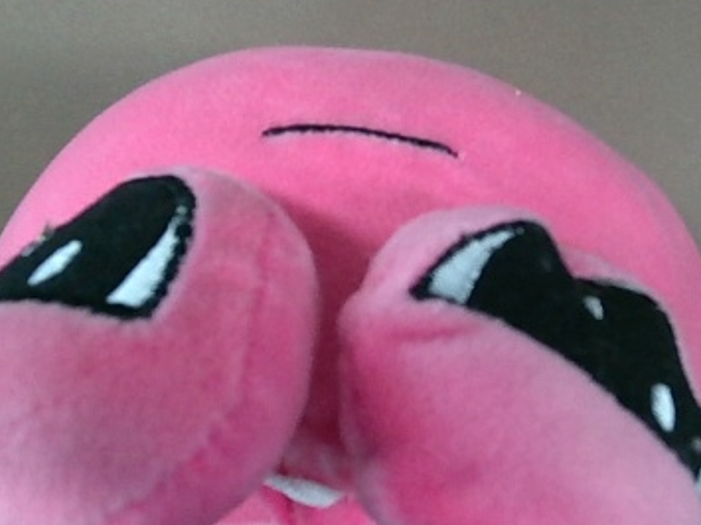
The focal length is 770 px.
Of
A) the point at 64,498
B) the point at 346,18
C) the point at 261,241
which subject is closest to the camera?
the point at 64,498

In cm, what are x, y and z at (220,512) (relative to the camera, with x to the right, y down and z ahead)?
(-1.4, 2.6, 8.1)

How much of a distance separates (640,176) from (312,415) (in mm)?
166

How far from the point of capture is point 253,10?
0.817 ft

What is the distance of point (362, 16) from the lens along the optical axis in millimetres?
246

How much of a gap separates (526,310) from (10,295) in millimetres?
58

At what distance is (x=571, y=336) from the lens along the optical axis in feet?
0.29

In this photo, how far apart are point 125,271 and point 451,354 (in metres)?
0.04

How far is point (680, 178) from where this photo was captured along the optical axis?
0.798 feet

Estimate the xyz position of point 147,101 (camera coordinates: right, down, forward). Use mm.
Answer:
(-40, -32, 156)

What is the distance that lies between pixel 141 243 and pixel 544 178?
0.08 metres

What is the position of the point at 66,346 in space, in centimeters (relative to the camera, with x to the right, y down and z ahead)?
(-2.8, 0.8, 7.8)

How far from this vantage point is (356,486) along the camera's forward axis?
3.64 inches

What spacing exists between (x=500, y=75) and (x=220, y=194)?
0.544 ft

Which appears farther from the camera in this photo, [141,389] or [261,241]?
[261,241]

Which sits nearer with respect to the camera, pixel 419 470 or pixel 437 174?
pixel 419 470

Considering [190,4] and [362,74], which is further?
[190,4]

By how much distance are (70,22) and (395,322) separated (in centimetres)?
20.9

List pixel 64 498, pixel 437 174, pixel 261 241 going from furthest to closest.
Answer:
1. pixel 437 174
2. pixel 261 241
3. pixel 64 498

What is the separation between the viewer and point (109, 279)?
86 mm

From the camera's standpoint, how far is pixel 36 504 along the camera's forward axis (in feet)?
0.23

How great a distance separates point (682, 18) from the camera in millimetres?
235

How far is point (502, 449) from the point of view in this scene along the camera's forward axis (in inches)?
3.16
